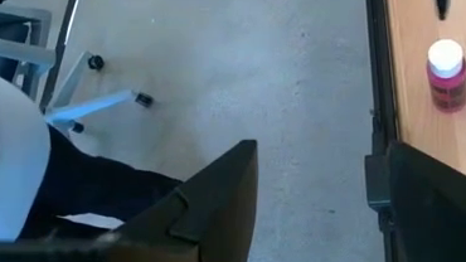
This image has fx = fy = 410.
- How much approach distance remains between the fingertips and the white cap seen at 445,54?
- 22.9cm more.
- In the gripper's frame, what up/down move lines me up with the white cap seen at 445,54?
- You'd move 3.6cm down.
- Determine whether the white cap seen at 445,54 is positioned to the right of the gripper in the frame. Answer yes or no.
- Yes.
